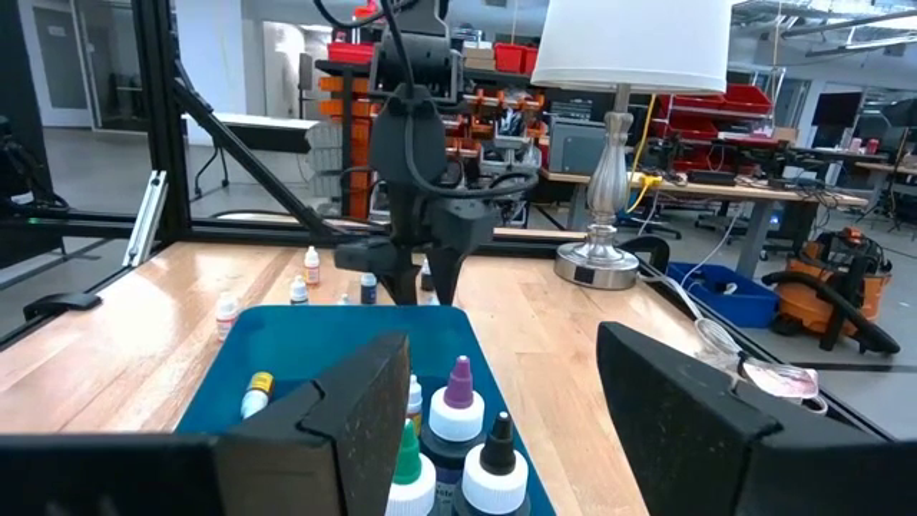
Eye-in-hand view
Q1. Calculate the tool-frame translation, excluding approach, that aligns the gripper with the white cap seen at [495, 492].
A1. right: 0.004 m, down: 0.100 m

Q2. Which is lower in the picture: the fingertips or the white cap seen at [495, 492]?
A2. the white cap seen at [495, 492]

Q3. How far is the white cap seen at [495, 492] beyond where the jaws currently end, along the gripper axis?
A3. 0.048 m

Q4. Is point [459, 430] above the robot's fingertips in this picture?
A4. no

